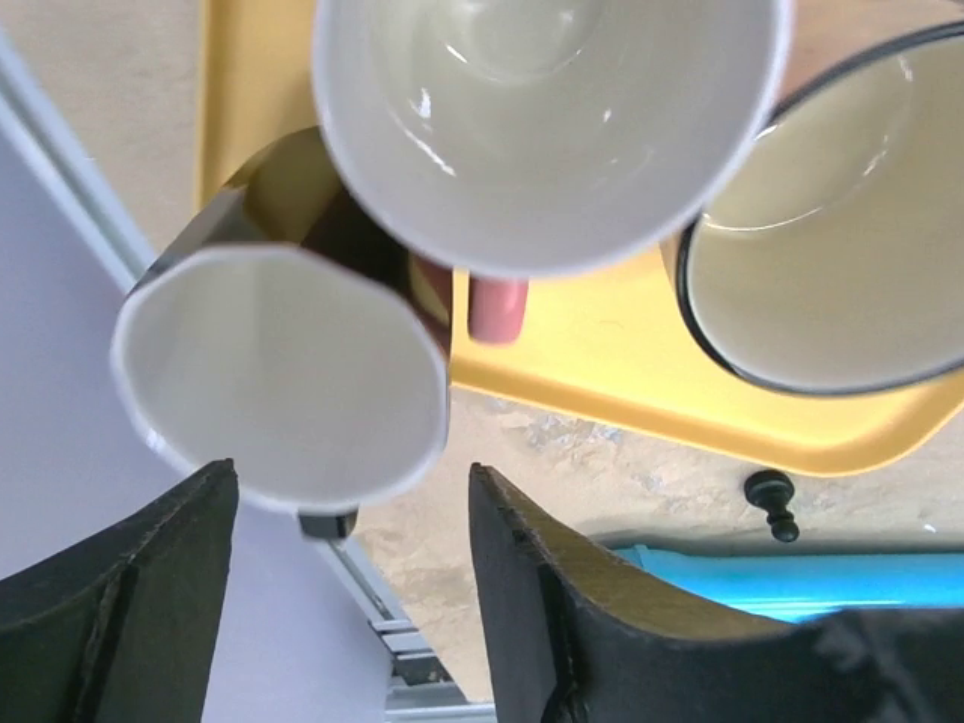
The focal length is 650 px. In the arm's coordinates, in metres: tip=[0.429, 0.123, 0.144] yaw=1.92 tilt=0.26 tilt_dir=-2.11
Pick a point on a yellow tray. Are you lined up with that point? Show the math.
Yellow tray: at (604, 362)
Where the gripper would land: (366, 420)
Offset right in the image: about 0.081 m
Offset up in the image: about -0.052 m (measured parallel to the ground, though from here the point appears above the landing spot)
Image right, in the arm's axes = (cos(yaw), sin(yaw)) = (cos(1.92), sin(1.92)) = (-0.342, 0.940)
Image up, in the arm's axes = (-sin(yaw), cos(yaw)) = (-0.940, -0.342)
Move = offset right * image right + offset up * image up = 0.081 * (-0.342, 0.940) + (-0.052) * (-0.940, -0.342) = (0.021, 0.094) m
Target = tip + move = (0.429, 0.123) + (0.021, 0.094) = (0.450, 0.217) m
Length of the move = sqrt(0.021^2 + 0.094^2) = 0.096 m
Lined up (within 0.02 m)? 0.096 >= 0.02, so no
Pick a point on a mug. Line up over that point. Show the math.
Mug: at (280, 365)
Where the gripper would land: (366, 420)
Offset right in the image: about -0.021 m
Offset up in the image: about 0.015 m
Image right, in the arm's axes = (cos(yaw), sin(yaw)) = (cos(1.92), sin(1.92)) = (-0.342, 0.940)
Image up, in the arm's axes = (-sin(yaw), cos(yaw)) = (-0.940, -0.342)
Move = offset right * image right + offset up * image up = -0.021 * (-0.342, 0.940) + 0.015 * (-0.940, -0.342) = (-0.007, -0.025) m
Target = tip + move = (0.429, 0.123) + (-0.007, -0.025) = (0.422, 0.098) m
Length of the move = sqrt((-0.007)^2 + (-0.025)^2) = 0.026 m
Already lined up (within 0.02 m)? 0.026 >= 0.02, so no
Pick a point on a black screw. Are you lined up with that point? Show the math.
Black screw: at (768, 485)
Where the gripper would land: (366, 420)
Offset right in the image: about 0.168 m
Offset up in the image: about -0.111 m
Image right, in the arm's axes = (cos(yaw), sin(yaw)) = (cos(1.92), sin(1.92)) = (-0.342, 0.940)
Image up, in the arm's axes = (-sin(yaw), cos(yaw)) = (-0.940, -0.342)
Move = offset right * image right + offset up * image up = 0.168 * (-0.342, 0.940) + (-0.111) * (-0.940, -0.342) = (0.047, 0.196) m
Target = tip + move = (0.429, 0.123) + (0.047, 0.196) = (0.476, 0.319) m
Length of the move = sqrt(0.047^2 + 0.196^2) = 0.202 m
Lined up (within 0.02 m)? 0.202 >= 0.02, so no
